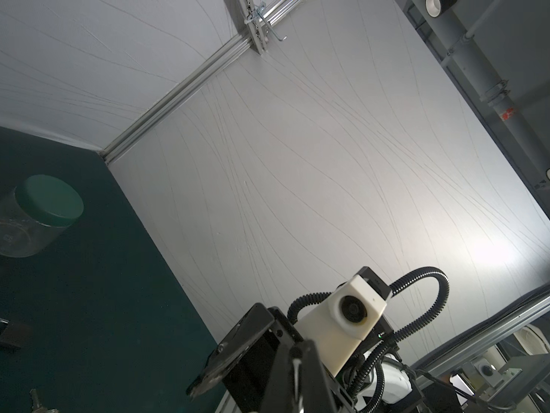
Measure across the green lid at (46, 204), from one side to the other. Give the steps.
Physical size ≈ 7.6 cm
Edge pixels: (38, 221), (59, 179)
Size in pixels = √((59 − 38)² + (221 − 179)²) = 47 px
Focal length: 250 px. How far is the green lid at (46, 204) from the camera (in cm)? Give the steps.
Distance = focal length × physical size ÷ size in pixels = 250 × 7.6 ÷ 47 = 40.4 cm
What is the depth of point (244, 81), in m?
0.762
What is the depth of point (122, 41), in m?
0.546
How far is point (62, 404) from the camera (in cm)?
35.3
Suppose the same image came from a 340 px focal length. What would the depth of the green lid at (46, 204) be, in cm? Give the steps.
Distance = focal length × physical size ÷ size in pixels = 340 × 7.6 ÷ 47 = 55.0 cm
